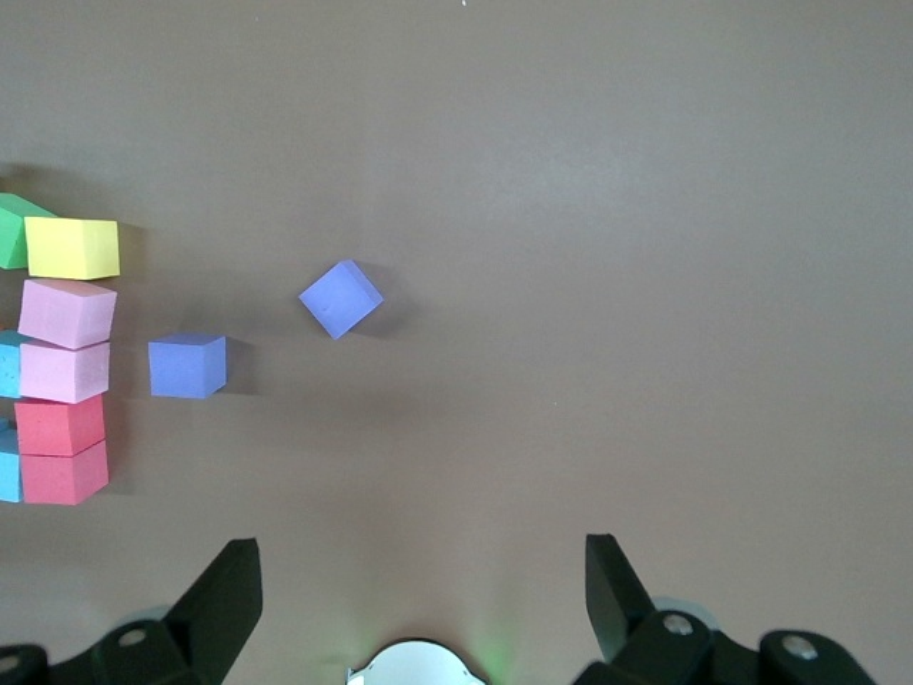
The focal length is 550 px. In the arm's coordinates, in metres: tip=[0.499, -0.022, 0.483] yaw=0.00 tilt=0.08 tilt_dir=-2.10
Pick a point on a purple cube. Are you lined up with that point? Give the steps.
Purple cube: at (344, 296)
Going straight down, the gripper lands at: (463, 319)
Offset right in the image: about -0.123 m
Offset up in the image: about 0.034 m
Image right, in the arm's axes = (cos(yaw), sin(yaw)) = (cos(0.00), sin(0.00)) = (1.000, 0.000)
Image up, in the arm's axes = (-sin(yaw), cos(yaw)) = (0.000, 1.000)
Move = offset right * image right + offset up * image up = -0.123 * (1.000, 0.000) + 0.034 * (0.000, 1.000) = (-0.123, 0.034) m
Goal = tip + move = (0.499, -0.022) + (-0.123, 0.034) = (0.376, 0.012) m
Length of the move = sqrt((-0.123)^2 + 0.034^2) = 0.128 m
Lined up (within 0.02 m)? 0.128 >= 0.02, so no
